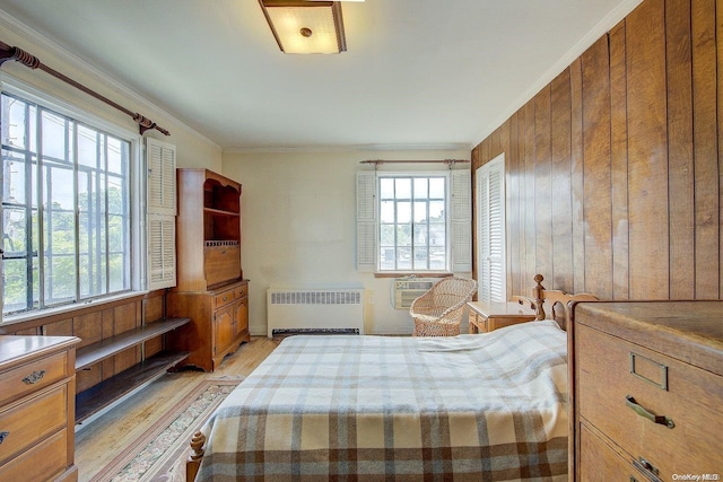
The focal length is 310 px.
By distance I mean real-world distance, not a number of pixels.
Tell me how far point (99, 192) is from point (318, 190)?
2.36 metres

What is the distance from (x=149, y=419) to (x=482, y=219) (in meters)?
3.75

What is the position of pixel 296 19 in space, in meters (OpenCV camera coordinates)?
(-0.36, -1.23, 1.70)

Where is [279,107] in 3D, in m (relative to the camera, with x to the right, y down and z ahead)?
(-0.79, -1.28, 2.94)

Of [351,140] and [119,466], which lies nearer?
[119,466]

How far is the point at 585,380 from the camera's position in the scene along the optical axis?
0.86 metres

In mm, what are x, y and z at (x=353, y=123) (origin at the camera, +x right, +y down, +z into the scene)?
(-93, -1289, 3359)

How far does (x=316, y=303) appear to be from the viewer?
411 centimetres

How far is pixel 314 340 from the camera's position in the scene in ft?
7.29

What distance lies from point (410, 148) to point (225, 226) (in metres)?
2.71

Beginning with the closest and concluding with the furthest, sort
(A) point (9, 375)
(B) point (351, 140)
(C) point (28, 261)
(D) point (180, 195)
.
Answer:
1. (A) point (9, 375)
2. (C) point (28, 261)
3. (D) point (180, 195)
4. (B) point (351, 140)

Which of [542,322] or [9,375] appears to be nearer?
[9,375]

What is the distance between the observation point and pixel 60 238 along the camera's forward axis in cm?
211

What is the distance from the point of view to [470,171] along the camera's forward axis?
4.15 meters

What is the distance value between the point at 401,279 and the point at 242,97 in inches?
110

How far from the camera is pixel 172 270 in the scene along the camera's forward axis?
9.93 feet

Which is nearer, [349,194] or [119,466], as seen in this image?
[119,466]

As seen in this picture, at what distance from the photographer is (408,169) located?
13.8 feet

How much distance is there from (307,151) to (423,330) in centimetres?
278

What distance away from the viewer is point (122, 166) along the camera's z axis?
2682 millimetres

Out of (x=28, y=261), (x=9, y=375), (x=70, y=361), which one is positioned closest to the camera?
(x=9, y=375)

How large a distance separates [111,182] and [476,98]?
3.24 meters

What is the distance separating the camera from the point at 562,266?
2213 millimetres
